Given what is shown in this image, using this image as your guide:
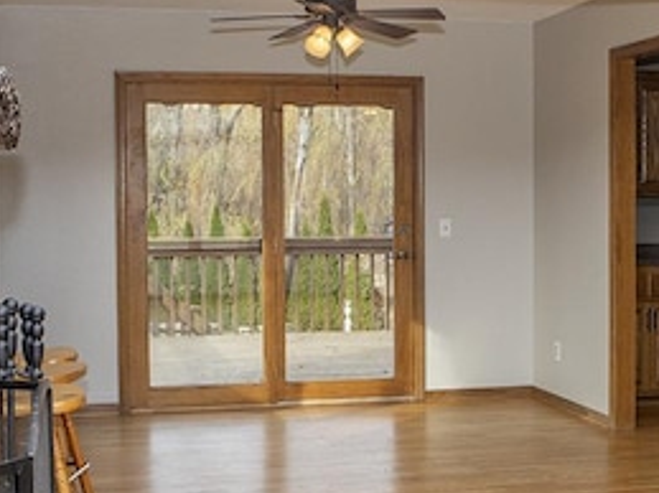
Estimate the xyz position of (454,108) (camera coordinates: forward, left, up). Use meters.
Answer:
(7.33, -0.83, 0.92)

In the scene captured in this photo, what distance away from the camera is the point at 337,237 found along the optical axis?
285 inches

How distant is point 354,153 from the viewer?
23.8 ft

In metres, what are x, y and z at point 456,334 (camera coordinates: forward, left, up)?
(7.40, -0.85, -0.58)

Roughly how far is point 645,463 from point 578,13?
2774 mm

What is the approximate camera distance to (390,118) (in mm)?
7301

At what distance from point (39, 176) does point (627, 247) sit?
11.5 ft

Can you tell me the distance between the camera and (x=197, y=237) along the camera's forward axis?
278 inches

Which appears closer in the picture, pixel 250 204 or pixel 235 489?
pixel 235 489

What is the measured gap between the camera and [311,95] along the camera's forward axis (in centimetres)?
716

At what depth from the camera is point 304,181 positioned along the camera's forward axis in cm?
718

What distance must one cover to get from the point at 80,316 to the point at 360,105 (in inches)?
87.3

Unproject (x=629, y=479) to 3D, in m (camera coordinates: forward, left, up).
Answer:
(5.23, -1.42, -1.10)

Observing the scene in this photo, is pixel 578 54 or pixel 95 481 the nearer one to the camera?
pixel 95 481

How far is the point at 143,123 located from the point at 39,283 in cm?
117

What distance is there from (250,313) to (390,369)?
1011 mm

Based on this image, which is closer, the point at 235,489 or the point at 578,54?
the point at 235,489

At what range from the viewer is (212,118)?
7.06m

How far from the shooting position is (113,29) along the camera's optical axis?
22.6 ft

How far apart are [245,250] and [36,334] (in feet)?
15.2

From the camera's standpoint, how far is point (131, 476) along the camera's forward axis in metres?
5.39
